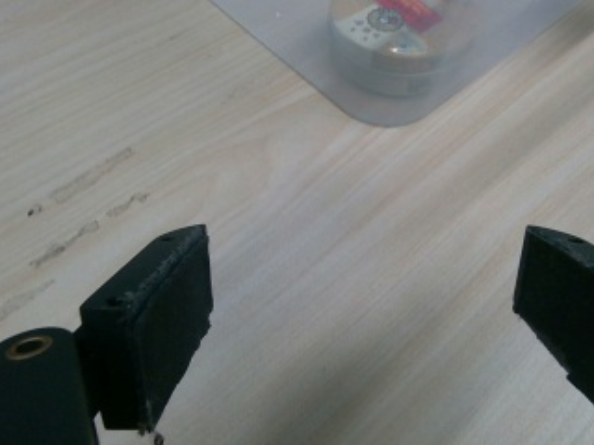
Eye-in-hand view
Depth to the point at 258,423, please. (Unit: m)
0.134 m

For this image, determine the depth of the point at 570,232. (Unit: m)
0.159 m

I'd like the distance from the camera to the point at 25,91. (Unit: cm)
21.3 cm

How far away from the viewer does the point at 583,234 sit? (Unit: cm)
15.8 cm

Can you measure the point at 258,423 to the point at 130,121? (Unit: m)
0.149 m

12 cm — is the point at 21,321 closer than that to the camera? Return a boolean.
False

